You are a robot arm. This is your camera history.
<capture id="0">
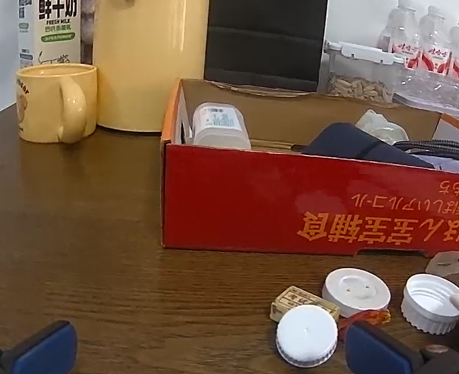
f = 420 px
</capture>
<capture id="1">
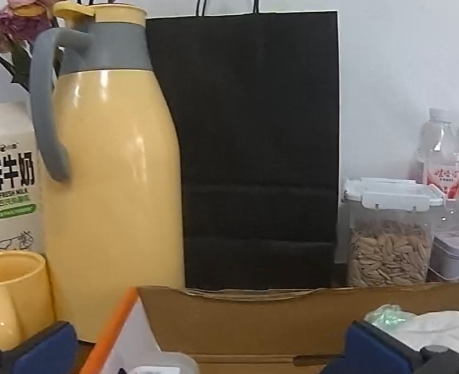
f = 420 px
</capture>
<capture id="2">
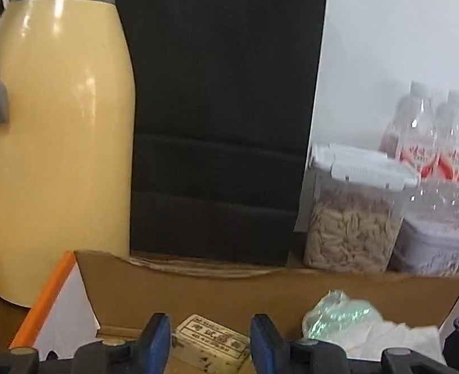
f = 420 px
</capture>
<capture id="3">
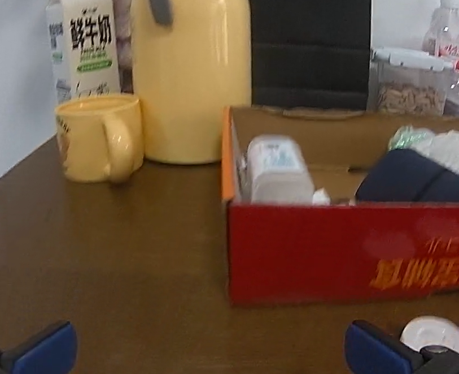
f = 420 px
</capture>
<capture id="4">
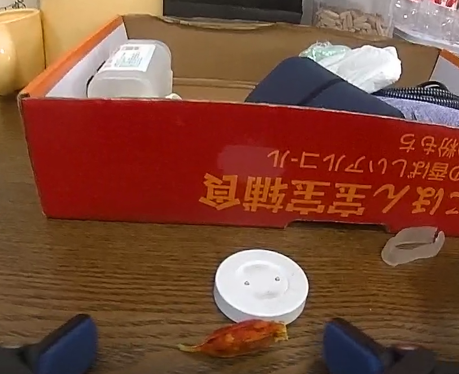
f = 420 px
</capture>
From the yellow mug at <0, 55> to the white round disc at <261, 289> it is 31.5 cm.
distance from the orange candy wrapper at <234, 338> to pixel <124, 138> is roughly 10.1 cm
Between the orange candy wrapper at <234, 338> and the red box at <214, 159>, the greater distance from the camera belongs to the red box.
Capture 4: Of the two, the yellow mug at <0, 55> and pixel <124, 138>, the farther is the yellow mug at <0, 55>.
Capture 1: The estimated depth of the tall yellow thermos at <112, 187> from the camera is 34.9 cm.
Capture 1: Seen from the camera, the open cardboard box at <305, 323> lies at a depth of 33.4 cm.
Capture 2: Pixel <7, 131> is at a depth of 27.8 cm.
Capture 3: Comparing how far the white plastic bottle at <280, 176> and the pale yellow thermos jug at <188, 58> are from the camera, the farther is the pale yellow thermos jug.
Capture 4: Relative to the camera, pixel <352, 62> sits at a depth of 29.9 cm.
